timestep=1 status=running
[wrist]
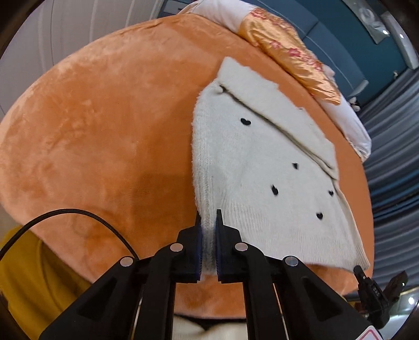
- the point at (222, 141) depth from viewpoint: 24 centimeters
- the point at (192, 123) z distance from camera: 22 centimeters
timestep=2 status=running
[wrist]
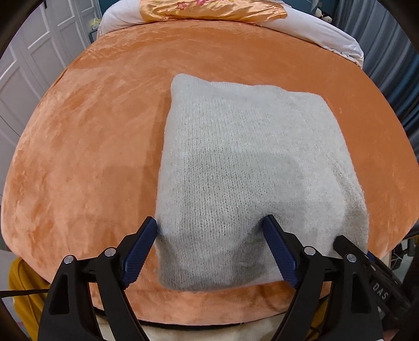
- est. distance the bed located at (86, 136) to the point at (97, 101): 10 centimeters
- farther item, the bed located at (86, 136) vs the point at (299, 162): The bed located at (86, 136)
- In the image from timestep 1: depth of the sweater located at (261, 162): 27 centimeters
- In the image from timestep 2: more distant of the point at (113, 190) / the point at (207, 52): The point at (207, 52)
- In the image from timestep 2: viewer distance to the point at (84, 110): 25 centimeters
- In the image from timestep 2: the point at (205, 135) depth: 14 centimeters
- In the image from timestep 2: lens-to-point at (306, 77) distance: 32 centimeters
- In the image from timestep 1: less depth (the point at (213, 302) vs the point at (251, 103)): The point at (213, 302)
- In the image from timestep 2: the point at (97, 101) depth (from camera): 26 centimeters
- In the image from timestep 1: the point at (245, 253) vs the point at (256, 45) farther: The point at (256, 45)
